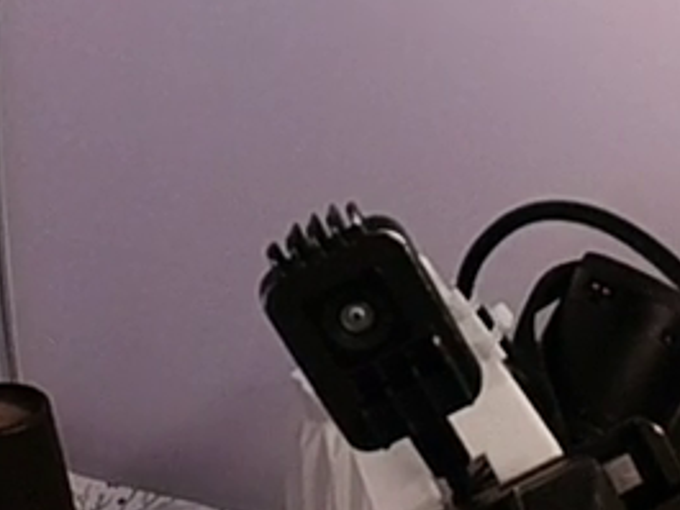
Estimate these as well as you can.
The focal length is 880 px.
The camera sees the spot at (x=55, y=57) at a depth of 31.2 inches.
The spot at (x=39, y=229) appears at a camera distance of 33.6 inches.
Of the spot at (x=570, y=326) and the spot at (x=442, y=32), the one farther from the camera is the spot at (x=442, y=32).
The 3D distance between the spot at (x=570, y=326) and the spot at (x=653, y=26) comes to 17.1 inches.
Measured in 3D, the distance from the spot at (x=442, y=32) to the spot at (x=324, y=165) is 6.0 inches.
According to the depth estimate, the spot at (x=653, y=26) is 25.1 inches from the camera.
